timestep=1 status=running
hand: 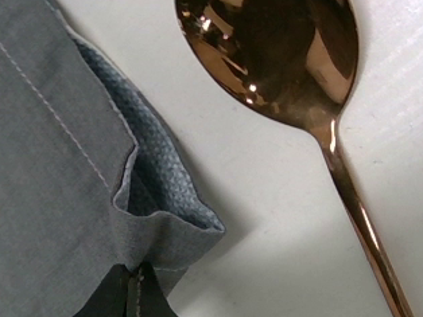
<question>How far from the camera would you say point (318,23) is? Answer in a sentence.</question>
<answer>The camera is separated from point (318,23) by 13 cm.</answer>
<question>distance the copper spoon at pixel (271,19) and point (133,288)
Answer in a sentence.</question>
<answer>The distance of the copper spoon at pixel (271,19) from point (133,288) is about 7 cm.</answer>
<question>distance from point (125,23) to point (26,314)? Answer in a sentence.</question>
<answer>Point (26,314) lies at a distance from point (125,23) of about 12 cm.</answer>
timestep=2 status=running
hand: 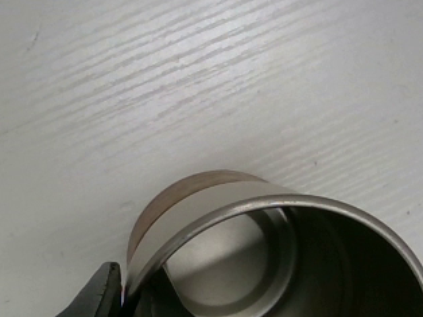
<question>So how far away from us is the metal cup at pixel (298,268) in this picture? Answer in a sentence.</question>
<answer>The distance from the camera to the metal cup at pixel (298,268) comes out to 19 cm.</answer>
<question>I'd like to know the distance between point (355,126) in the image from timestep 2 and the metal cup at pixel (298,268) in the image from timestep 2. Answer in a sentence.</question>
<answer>The distance separating point (355,126) in the image from timestep 2 and the metal cup at pixel (298,268) in the image from timestep 2 is roughly 6 cm.</answer>
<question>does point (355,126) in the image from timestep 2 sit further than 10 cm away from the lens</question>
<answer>yep</answer>
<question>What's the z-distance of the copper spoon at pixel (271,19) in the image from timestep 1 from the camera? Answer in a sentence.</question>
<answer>The scene depth at the copper spoon at pixel (271,19) in the image from timestep 1 is 13 cm.</answer>
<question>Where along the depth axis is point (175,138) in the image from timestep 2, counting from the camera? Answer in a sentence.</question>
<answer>The camera is separated from point (175,138) in the image from timestep 2 by 21 cm.</answer>
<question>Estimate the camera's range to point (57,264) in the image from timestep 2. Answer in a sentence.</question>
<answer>From where the picture was taken, point (57,264) in the image from timestep 2 is about 20 cm away.</answer>
